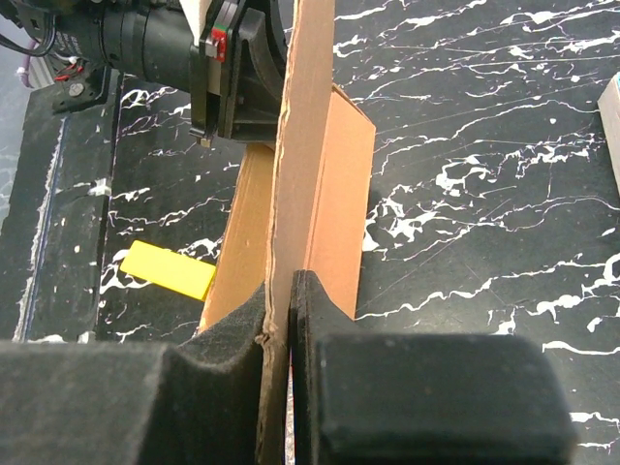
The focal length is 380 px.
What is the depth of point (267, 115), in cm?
27.3
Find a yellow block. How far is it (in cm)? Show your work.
Position in the image: (170, 270)
Endpoints: (161, 285), (173, 252)
Size in the image = sqrt((173 - 161)^2 + (285 - 252)^2) = 35 px
Physical size: about 2.9 cm
Distance from the camera = focal length * physical size / size in the image = 380 * 2.9 / 35 = 31.5 cm
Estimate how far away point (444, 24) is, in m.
0.378
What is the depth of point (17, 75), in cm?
50.9
